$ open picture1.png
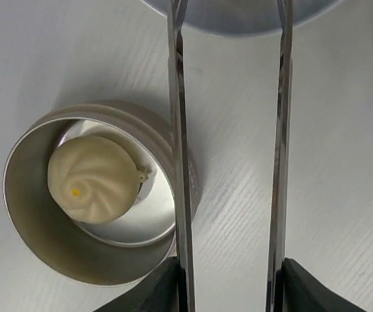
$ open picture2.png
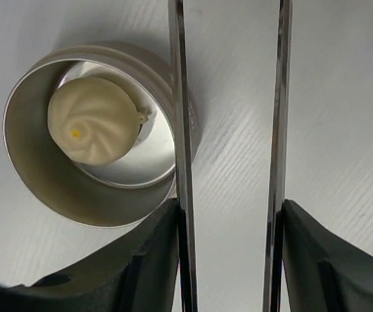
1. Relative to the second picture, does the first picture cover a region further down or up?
up
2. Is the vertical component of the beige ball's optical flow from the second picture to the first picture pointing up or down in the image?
down
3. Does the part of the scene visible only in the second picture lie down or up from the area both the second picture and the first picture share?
down
